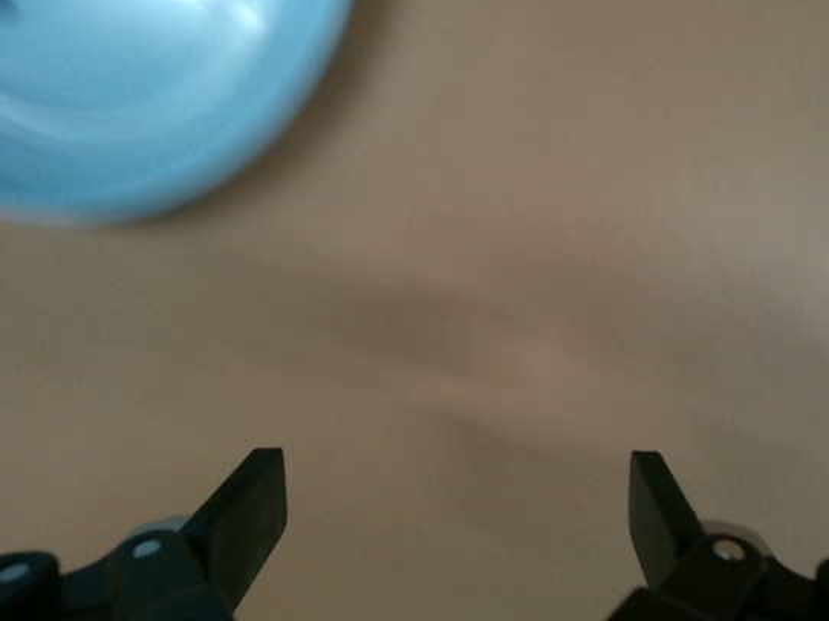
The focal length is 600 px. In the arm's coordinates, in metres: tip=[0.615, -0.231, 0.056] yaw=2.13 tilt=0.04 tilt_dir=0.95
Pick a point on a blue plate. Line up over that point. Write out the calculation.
Blue plate: at (175, 16)
Where the gripper would land: (465, 403)
Offset right in the picture ≈ -0.096 m
Offset up in the picture ≈ 0.142 m
Picture right, in the arm's axes = (cos(yaw), sin(yaw)) = (cos(2.13), sin(2.13)) = (-0.531, 0.848)
Picture up, in the arm's axes = (-sin(yaw), cos(yaw)) = (-0.848, -0.531)
Move = offset right × picture right + offset up × picture up = -0.096 × (-0.531, 0.848) + 0.142 × (-0.848, -0.531) = (-0.069, -0.157) m
Goal = tip + move = (0.615, -0.231) + (-0.069, -0.157) = (0.546, -0.388) m
Distance to move = √((-0.069)² + (-0.157)²) = 0.171 m
Lined up before moving (within 0.02 m)? 0.171 ≥ 0.02, so no
